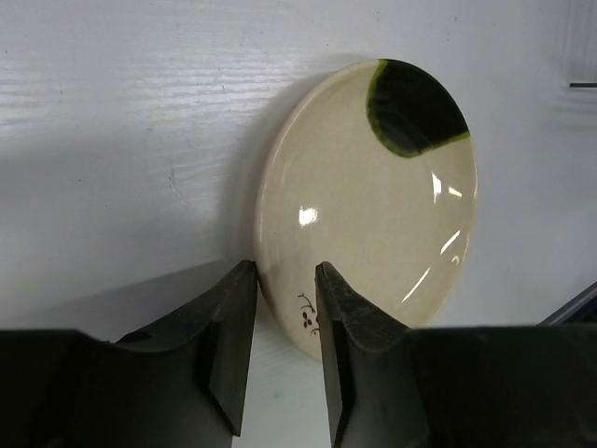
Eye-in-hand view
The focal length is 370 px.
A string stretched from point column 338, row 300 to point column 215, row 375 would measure 3.9cm.
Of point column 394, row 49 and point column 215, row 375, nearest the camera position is point column 215, row 375.
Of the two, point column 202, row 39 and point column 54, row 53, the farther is point column 202, row 39.
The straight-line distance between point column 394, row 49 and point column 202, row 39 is 10.2cm.
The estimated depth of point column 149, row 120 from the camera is 12.6cm.
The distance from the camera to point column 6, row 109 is 10.4cm.
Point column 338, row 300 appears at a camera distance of 10.6cm.
